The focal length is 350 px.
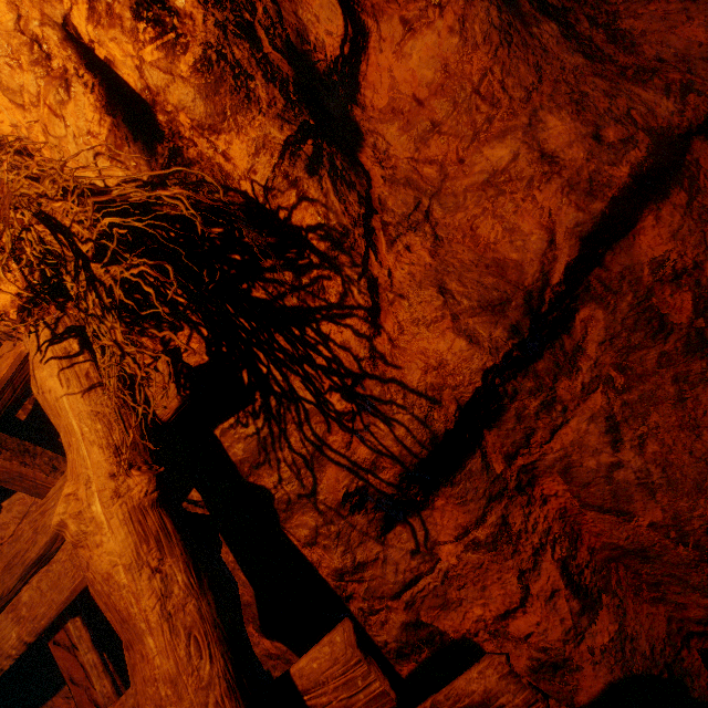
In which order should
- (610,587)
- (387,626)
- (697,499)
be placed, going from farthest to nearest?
(387,626) → (610,587) → (697,499)

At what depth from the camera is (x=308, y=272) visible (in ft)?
4.81

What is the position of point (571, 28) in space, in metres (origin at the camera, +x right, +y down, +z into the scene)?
(0.90, -1.35, 1.46)

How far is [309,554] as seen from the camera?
1599 mm

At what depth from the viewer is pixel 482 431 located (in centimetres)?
141

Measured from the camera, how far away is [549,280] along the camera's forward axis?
4.52 ft

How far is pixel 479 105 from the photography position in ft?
4.54

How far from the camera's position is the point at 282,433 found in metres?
1.70

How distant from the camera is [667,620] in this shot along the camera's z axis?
1.35m

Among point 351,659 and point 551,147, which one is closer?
point 351,659

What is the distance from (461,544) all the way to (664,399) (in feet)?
2.99

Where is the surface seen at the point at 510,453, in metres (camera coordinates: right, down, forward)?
(0.61, 0.39, 1.39)

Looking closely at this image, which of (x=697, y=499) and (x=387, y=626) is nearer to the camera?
(x=697, y=499)

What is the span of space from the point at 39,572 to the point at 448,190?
8.75 ft

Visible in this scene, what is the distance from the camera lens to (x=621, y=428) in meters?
1.26

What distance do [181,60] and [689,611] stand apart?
274 centimetres

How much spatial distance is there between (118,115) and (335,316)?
1.12m

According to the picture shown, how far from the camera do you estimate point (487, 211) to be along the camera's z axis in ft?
4.76

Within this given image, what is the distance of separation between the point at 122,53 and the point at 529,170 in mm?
1562

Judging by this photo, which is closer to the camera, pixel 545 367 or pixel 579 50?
pixel 545 367

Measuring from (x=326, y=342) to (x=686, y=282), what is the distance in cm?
130

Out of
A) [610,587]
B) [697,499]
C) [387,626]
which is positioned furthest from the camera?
[387,626]

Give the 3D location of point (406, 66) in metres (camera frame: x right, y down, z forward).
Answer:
(0.22, -1.18, 1.45)
